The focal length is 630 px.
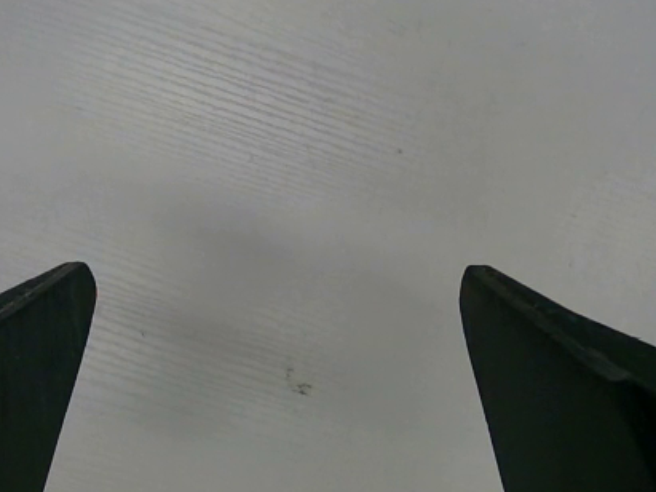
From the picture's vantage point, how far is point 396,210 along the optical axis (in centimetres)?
31.6

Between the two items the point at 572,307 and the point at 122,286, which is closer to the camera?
the point at 122,286

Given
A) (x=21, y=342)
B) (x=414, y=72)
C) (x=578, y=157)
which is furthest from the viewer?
(x=578, y=157)

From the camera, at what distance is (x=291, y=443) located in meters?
0.32

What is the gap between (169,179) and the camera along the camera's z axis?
295mm

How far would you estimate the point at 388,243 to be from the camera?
1.042 ft

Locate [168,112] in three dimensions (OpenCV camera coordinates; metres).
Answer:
(-0.076, -0.064, 0.291)

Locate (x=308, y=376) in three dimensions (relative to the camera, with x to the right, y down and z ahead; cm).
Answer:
(-1.0, 6.5, 31.8)

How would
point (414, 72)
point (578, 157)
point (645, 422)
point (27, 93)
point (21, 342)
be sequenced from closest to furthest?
point (645, 422) < point (21, 342) < point (27, 93) < point (414, 72) < point (578, 157)

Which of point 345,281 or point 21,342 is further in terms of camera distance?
point 345,281

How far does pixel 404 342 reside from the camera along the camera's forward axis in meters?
0.33

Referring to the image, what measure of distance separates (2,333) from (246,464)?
23.5cm

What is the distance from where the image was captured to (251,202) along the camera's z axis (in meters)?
0.30

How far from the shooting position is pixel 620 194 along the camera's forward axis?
0.34 metres

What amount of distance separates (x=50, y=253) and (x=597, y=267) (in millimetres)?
280

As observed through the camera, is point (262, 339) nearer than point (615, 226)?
Yes

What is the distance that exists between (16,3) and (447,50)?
208mm

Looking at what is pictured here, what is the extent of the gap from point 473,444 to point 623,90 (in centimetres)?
20.3

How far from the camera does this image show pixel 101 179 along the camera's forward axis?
28.9cm

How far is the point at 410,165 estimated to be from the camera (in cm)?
31.5

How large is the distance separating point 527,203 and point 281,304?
13.8cm

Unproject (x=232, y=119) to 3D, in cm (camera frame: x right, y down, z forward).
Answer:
(-4.6, -6.1, 29.6)

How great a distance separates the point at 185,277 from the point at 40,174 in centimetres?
8.3
